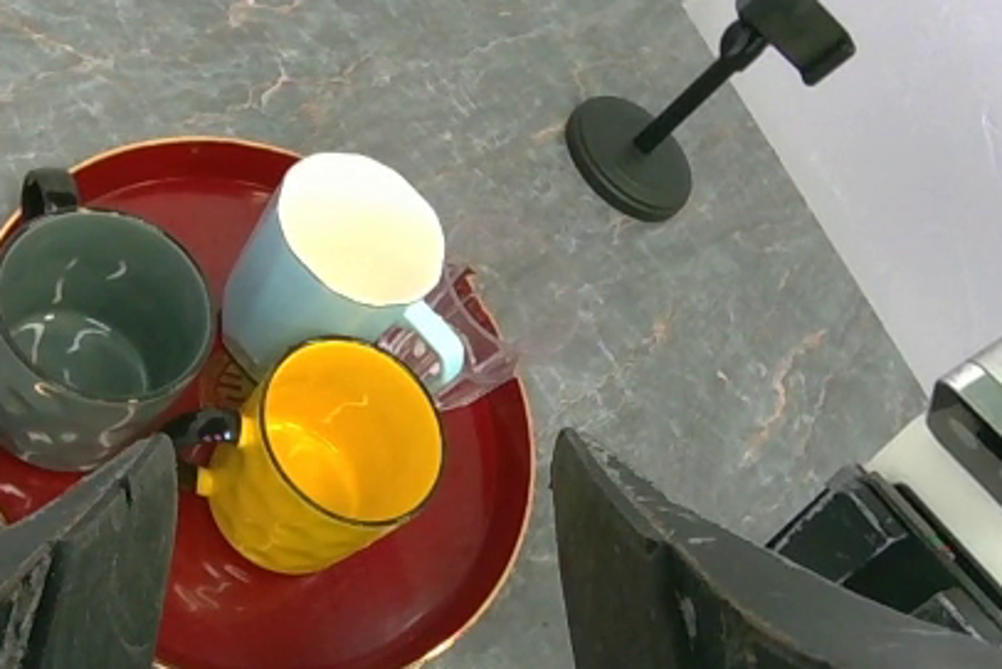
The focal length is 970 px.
**Question:** Is the yellow cup's width bigger than 20 centimeters? (yes/no)
**Answer:** No

**Question:** How far back from the lens is the yellow cup? Reply in plain English.
**Answer:** It's roughly 48.6 centimeters from the lens.

